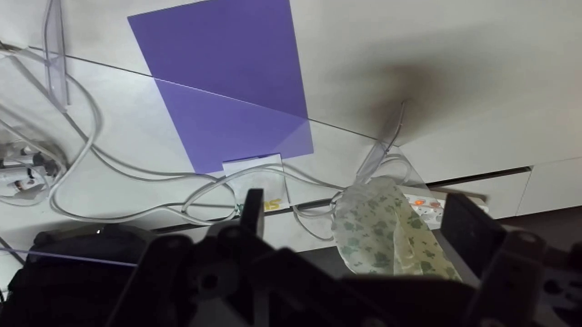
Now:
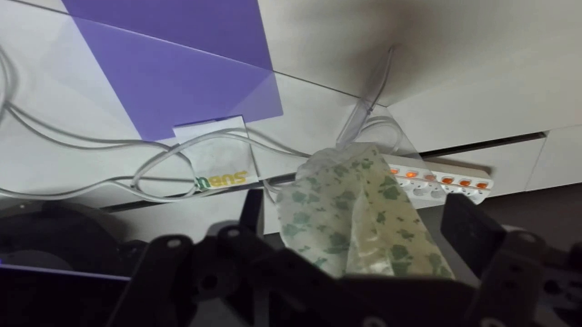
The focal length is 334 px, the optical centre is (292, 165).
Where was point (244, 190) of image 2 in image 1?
[276, 215]
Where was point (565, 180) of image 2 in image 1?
[549, 206]
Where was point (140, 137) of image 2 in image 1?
[194, 170]
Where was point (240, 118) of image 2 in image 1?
[278, 155]
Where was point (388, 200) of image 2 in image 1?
[414, 229]
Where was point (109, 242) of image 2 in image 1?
hidden
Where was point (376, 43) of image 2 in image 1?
[392, 98]
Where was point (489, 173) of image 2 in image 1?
[484, 201]
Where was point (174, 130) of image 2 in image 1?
[223, 165]
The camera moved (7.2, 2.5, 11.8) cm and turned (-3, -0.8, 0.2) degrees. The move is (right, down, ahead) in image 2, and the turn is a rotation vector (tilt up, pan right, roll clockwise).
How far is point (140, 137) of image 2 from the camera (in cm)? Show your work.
In image 1: (194, 170)
Lens distortion: small
Without the rotation = (194, 170) rotated by (3, 0.8, -0.2) degrees = (199, 153)
Parallax in x = 199 - 140 = 59 px
Pixels from centre = 199 - 292 = -93 px
Depth = (focal length · move right - pixels from centre · move ahead) / parallax = (334 · 7.2 - (-93) · 11.8) / 59 = (2404.8 - (-1097.4)) / 59 = 3502.2 / 59 = 59.4 cm
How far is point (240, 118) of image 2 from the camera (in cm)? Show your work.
In image 1: (278, 155)
Lens distortion: small
Without the rotation = (278, 155) rotated by (3, 0.8, -0.2) degrees = (283, 138)
Parallax in x = 283 - 240 = 43 px
Pixels from centre = 283 - 292 = -9 px
Depth = (focal length · move right - pixels from centre · move ahead) / parallax = (334 · 7.2 - (-9) · 11.8) / 43 = (2404.8 - (-106.2)) / 43 = 2511 / 43 = 58.4 cm
